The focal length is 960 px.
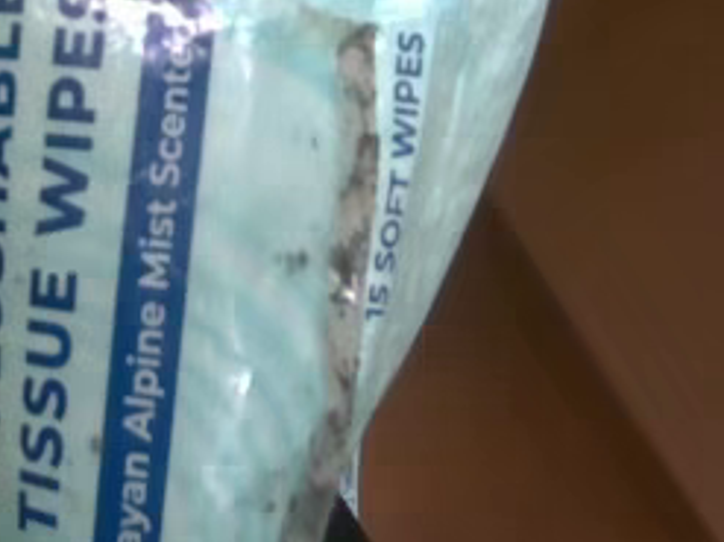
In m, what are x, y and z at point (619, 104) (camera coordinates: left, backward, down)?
(-0.265, -1.084, -0.180)

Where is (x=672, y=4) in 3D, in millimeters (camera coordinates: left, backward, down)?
(-307, -1040, -273)

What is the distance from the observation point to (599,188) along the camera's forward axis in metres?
1.099

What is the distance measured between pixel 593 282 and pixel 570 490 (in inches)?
10.15

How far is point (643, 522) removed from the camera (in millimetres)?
977

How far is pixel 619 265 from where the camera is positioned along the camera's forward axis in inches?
42.64

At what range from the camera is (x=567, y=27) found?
110.3 centimetres

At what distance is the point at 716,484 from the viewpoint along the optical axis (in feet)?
3.286

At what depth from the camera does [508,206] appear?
1169 mm

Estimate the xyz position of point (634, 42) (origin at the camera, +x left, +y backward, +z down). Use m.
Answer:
(-0.277, -1.068, -0.242)

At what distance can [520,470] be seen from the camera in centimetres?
89.4

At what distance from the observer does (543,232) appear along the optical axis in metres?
1.138

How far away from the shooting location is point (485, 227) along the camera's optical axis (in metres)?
1.121
